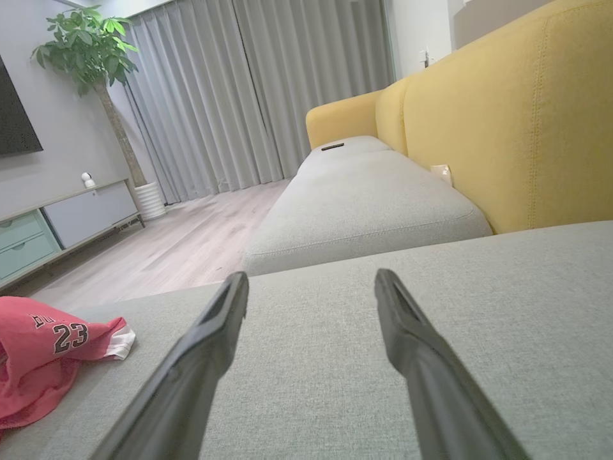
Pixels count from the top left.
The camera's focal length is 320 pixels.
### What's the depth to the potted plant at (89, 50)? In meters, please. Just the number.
2.9

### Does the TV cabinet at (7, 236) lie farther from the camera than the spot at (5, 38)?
No.

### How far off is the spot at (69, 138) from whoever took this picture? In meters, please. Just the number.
2.9

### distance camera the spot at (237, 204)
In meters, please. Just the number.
3.1

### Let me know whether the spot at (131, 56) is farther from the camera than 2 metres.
Yes.

